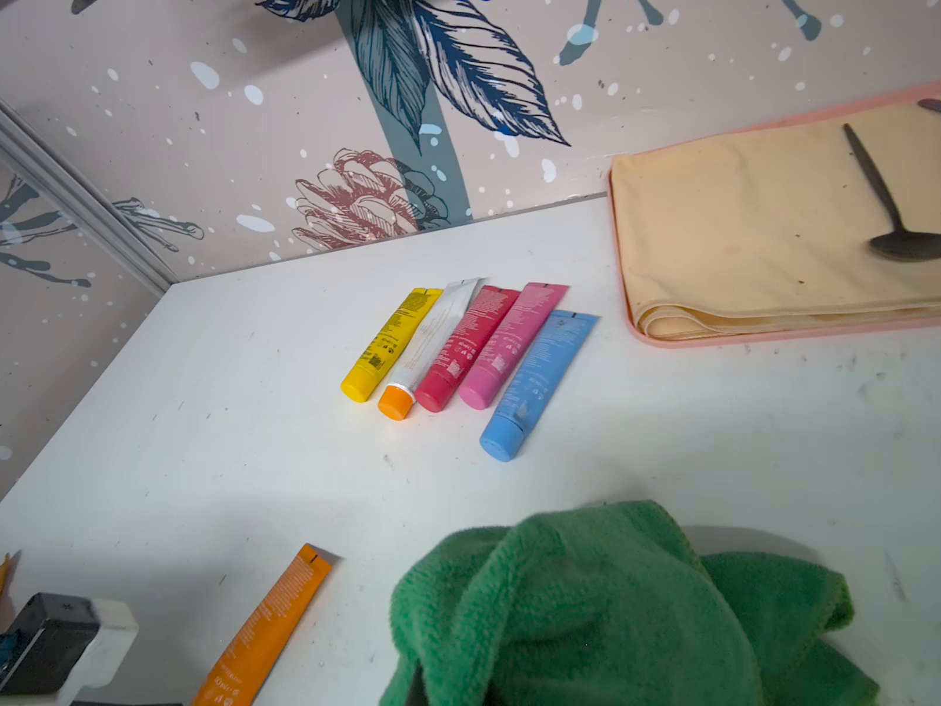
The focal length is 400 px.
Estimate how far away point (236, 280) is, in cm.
63.6
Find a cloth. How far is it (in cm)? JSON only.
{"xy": [750, 216], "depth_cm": 35.2}
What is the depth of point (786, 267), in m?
0.31
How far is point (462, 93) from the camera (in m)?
0.46
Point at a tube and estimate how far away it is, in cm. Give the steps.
Position in the image: (562, 336)
Opposite edges: (492, 456), (575, 314)
Size in pixels = sqrt((575 - 492)^2 + (456 - 314)^2) = 164 px
Real size: about 14.1 cm
Depth = focal length * real size / size in pixels = 400 * 14.1 / 164 = 34.4 cm
